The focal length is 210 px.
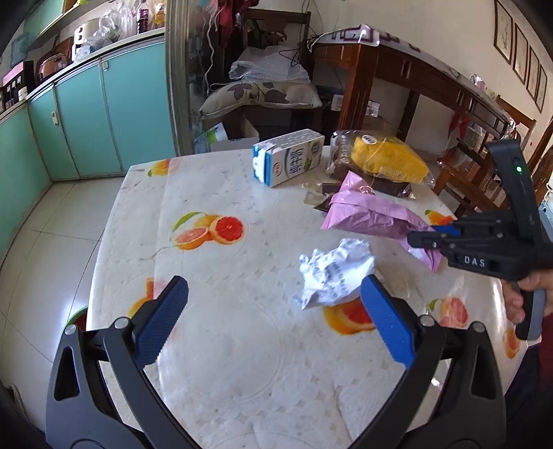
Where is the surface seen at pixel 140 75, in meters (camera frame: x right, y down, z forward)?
(-0.595, -0.624, 0.642)

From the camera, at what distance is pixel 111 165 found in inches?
36.95

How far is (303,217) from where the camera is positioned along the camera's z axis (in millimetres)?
251

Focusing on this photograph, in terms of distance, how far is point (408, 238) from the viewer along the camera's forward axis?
0.193 meters

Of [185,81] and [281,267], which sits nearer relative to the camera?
[281,267]

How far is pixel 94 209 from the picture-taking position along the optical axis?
2.688 feet

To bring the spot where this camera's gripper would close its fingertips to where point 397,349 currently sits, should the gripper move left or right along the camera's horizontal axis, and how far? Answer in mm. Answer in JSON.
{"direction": "right", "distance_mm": 48}

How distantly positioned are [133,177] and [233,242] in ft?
0.713

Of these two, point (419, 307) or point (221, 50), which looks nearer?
point (419, 307)

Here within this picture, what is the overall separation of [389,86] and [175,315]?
1717 mm

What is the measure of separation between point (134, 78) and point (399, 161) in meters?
1.044

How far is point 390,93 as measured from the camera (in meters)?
1.208

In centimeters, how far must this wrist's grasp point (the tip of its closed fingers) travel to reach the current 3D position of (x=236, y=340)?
7.1

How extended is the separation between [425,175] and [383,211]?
164 mm

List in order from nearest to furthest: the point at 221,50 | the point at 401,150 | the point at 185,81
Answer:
the point at 401,150
the point at 185,81
the point at 221,50

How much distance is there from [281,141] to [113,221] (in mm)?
252

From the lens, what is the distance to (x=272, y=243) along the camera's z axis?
0.721 feet

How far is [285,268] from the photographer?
0.200 m

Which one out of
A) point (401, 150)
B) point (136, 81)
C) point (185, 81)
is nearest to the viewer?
point (401, 150)

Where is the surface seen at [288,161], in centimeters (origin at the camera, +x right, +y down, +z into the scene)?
(1.8, -7.5, 27.8)

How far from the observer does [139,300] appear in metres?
0.156

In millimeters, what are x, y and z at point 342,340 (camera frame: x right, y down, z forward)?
(56, 103, 150)

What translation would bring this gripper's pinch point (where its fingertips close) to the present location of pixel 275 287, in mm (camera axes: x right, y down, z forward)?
(0, 29, 53)

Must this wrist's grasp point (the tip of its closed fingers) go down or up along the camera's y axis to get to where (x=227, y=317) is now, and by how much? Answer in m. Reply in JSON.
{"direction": "down", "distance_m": 0.048}

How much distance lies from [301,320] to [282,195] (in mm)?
162

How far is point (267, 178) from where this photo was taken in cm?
28.0
